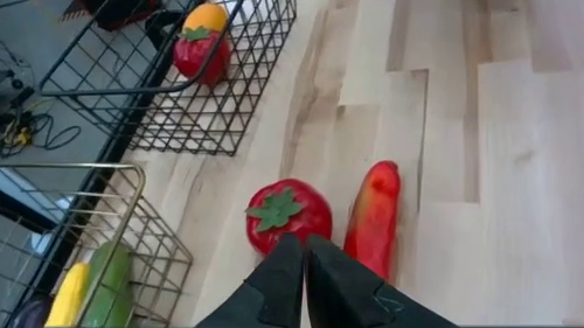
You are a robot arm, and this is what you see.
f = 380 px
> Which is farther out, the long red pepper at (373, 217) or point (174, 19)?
point (174, 19)
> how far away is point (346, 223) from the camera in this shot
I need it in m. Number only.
0.324
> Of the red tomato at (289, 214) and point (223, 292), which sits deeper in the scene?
point (223, 292)
